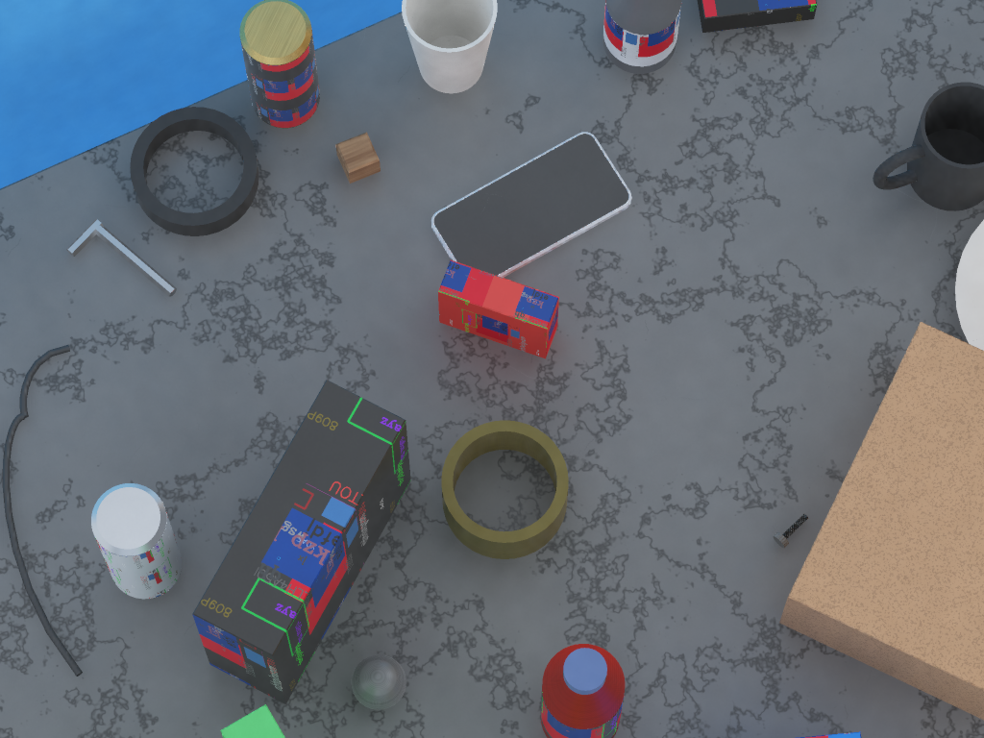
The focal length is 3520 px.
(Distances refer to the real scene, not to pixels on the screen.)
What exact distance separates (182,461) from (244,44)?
0.31 meters

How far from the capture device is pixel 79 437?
2625 millimetres

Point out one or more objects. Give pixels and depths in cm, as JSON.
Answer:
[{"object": "can", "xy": [136, 540], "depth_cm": 246.3}]

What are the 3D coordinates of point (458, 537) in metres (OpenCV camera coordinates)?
(-0.024, 0.124, 2.595)

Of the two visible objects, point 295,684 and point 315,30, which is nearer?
point 295,684

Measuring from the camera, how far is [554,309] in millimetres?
2584

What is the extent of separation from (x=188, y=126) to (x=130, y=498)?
35.2cm

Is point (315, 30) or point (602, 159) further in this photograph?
point (315, 30)

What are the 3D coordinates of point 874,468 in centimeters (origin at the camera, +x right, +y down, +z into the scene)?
(27.5, 7.2, 253.4)

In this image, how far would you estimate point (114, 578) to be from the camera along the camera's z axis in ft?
8.38

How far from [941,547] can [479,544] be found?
33.4 centimetres

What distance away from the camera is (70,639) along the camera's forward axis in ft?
8.46

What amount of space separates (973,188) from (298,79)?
1.677 ft

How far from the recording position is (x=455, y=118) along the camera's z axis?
2.70 metres

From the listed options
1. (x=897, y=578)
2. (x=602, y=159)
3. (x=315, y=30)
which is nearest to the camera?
(x=897, y=578)

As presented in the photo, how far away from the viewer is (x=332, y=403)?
2467mm

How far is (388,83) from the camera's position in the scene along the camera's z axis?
2710mm

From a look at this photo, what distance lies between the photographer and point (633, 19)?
2623 mm
